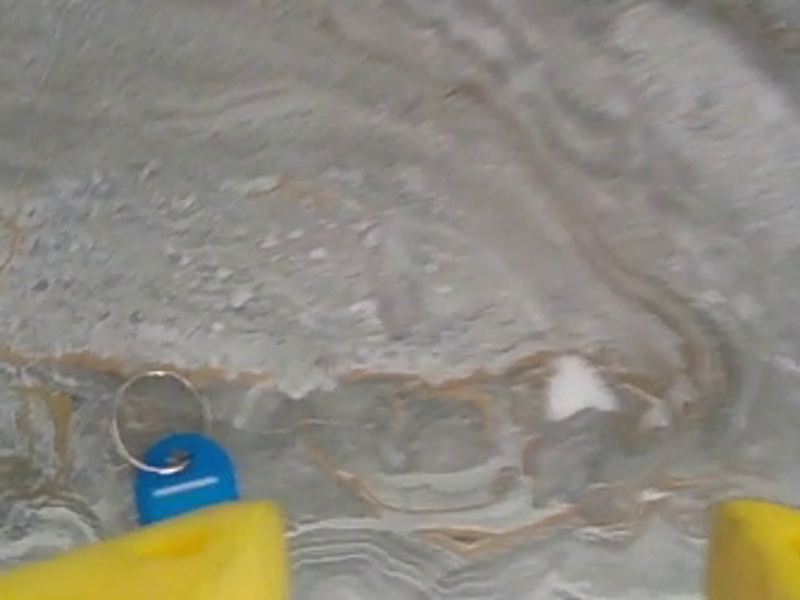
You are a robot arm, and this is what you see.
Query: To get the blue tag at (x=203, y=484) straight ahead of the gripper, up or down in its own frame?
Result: down
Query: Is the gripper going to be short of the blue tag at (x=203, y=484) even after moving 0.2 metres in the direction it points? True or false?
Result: false
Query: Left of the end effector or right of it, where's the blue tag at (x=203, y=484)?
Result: left
